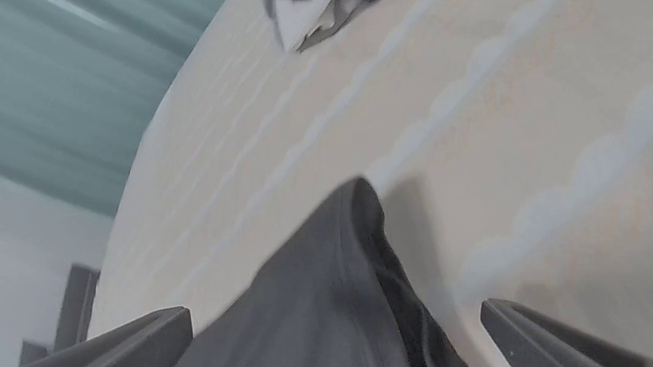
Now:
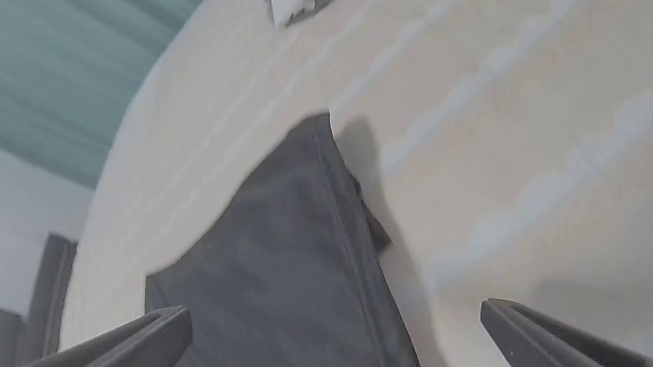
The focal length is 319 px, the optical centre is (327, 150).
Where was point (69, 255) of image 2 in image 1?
[93, 285]
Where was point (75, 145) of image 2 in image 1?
[94, 179]
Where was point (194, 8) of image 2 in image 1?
[201, 33]
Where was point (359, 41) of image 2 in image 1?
[406, 69]
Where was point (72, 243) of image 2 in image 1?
[95, 273]
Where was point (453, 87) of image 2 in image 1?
[581, 150]
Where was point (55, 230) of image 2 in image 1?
[78, 261]
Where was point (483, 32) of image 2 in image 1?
[611, 57]
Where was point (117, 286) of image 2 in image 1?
hidden
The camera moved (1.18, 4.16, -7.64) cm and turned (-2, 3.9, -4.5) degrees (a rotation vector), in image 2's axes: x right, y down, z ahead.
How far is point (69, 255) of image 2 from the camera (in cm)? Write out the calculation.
Match in image 1: (93, 285)
Lens distortion: too large to triangulate
Depth by eye ≈ 194.4 cm
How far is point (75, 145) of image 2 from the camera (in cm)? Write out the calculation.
Match in image 1: (94, 179)
Lens distortion: too large to triangulate
Depth by eye ≈ 195.7 cm
